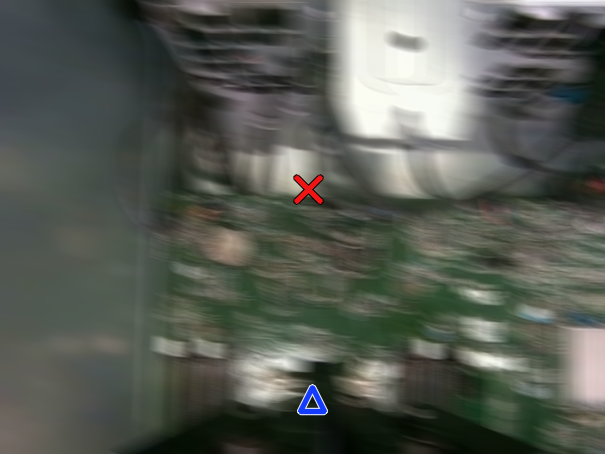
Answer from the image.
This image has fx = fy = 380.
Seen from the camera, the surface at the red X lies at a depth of 0.229 m.
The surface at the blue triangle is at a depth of 0.117 m.
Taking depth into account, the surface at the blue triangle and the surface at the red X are 0.137 m apart.
